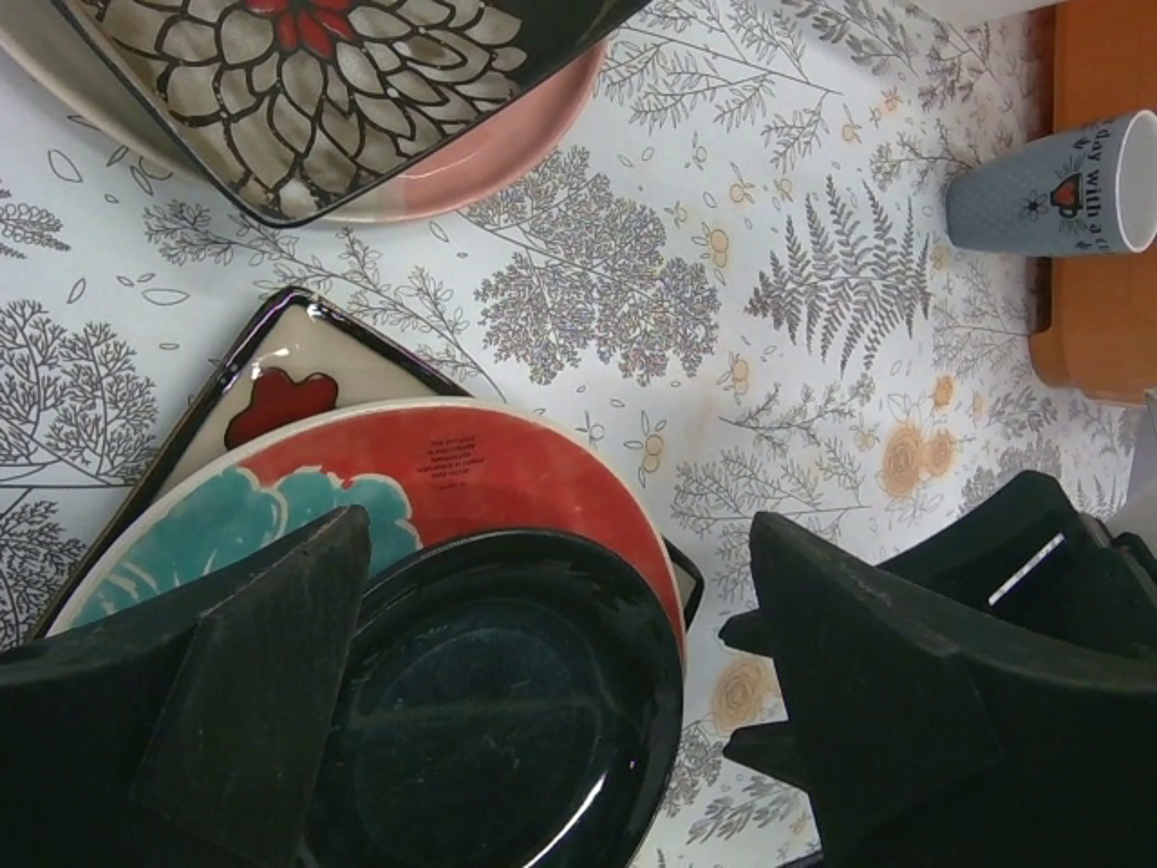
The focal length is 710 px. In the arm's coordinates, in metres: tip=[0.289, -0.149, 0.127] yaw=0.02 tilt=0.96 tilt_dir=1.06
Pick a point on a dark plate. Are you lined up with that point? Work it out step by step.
Dark plate: pixel (508, 722)
Going straight down, the gripper lands at: (403, 479)
Error right in the image ≈ 0.028 m
Error up in the image ≈ -0.080 m
Image right, in the arm's axes = (cos(yaw), sin(yaw)) = (cos(0.02), sin(0.02)) = (1.000, 0.020)
Image up, in the arm's axes = (-sin(yaw), cos(yaw)) = (-0.020, 1.000)
Move = error right × image right + error up × image up = 0.028 × (1.000, 0.020) + (-0.080) × (-0.020, 1.000) = (0.030, -0.079) m
Goal = tip + move = (0.289, -0.149) + (0.030, -0.079) = (0.319, -0.228) m
Length of the move = √(0.030² + (-0.079)²) = 0.085 m
Lined up (within 0.02 m)? 0.085 ≥ 0.02, so no
